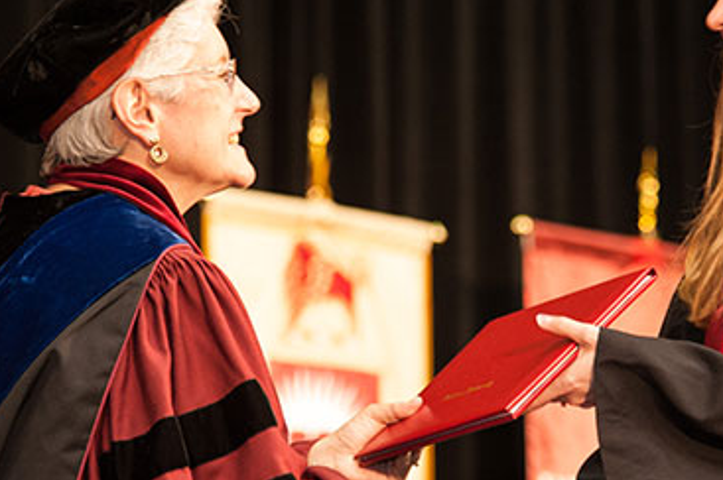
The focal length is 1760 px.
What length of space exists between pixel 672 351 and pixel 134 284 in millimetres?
816

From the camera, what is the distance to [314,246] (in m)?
5.91

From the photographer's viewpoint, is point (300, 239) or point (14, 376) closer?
point (14, 376)

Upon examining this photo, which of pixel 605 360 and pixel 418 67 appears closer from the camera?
pixel 605 360

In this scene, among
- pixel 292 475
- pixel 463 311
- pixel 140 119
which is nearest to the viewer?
pixel 292 475

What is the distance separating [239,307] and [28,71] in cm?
62

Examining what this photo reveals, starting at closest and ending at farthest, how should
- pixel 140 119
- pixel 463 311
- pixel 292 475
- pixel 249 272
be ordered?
pixel 292 475
pixel 140 119
pixel 249 272
pixel 463 311

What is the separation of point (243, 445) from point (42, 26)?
0.87 m

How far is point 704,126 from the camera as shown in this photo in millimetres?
7451

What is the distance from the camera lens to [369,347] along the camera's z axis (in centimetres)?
599

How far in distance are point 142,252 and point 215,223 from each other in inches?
122

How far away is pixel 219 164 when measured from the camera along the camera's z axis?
3.00 metres

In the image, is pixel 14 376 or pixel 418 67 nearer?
pixel 14 376

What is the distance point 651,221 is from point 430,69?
1090 mm

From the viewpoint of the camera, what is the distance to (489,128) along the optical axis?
23.7ft

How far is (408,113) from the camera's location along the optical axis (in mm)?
7006

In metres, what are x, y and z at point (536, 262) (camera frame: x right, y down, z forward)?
(0.63, 0.08, 6.34)

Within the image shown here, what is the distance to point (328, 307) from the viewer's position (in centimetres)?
591

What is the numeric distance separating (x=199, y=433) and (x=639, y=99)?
17.5 ft

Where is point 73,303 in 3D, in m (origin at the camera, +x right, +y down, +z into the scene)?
(-0.42, 0.09, 2.56)

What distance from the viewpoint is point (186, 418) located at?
8.18ft

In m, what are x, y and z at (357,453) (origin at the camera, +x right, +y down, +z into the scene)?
(-0.01, 0.37, 3.04)

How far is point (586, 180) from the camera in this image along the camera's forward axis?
7.41m
